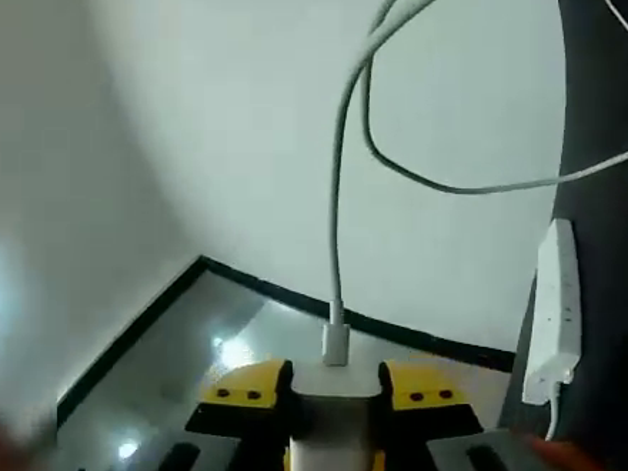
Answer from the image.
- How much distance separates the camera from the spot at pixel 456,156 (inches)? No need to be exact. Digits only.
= 20
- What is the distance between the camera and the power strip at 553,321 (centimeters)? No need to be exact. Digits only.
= 19
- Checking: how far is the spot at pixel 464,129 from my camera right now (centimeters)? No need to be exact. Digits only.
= 47
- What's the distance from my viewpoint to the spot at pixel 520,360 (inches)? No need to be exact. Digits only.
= 18
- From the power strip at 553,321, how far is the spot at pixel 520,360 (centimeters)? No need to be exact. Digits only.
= 38
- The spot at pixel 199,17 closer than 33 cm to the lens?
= No.
